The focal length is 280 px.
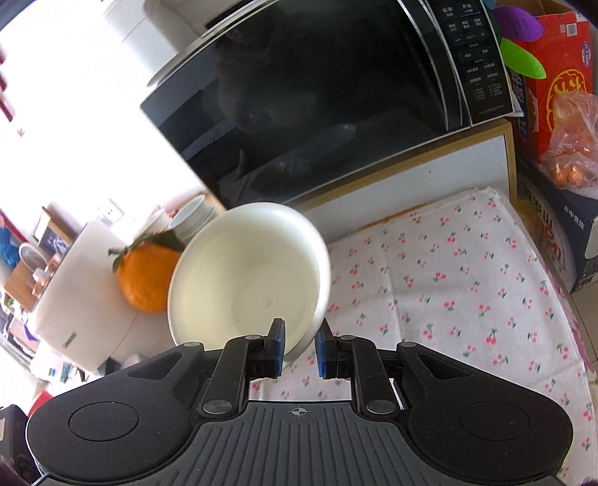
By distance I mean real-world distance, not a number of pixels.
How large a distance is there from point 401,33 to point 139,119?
65.6 cm

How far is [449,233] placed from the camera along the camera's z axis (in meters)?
0.356

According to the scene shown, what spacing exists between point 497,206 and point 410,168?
146mm

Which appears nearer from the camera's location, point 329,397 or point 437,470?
point 437,470

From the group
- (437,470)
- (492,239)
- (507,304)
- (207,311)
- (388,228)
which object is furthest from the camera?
(388,228)

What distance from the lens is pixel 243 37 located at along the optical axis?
23.7 centimetres

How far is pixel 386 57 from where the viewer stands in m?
0.251

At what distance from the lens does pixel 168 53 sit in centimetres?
23.0

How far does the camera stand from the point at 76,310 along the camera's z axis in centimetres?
31.1

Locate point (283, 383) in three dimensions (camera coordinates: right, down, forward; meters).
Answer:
(-0.023, 0.165, 0.343)

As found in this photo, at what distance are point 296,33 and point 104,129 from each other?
26.67 inches

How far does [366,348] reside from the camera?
0.285 feet

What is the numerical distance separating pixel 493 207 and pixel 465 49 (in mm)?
223

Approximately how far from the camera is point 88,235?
355 mm

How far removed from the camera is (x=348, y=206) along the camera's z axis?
451 mm

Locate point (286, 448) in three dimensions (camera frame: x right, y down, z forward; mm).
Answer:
(-3, 37, 45)

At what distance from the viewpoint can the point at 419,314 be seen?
1.011 feet

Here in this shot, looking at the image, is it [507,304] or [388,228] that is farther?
[388,228]

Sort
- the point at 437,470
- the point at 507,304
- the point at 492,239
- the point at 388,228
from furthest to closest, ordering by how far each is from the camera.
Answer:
the point at 388,228 > the point at 492,239 > the point at 507,304 > the point at 437,470

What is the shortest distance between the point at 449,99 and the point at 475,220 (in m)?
0.173

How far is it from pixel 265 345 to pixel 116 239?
0.452 meters

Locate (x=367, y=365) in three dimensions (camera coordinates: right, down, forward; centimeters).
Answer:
(1.9, 3.1, 7.5)

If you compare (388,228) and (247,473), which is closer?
(247,473)
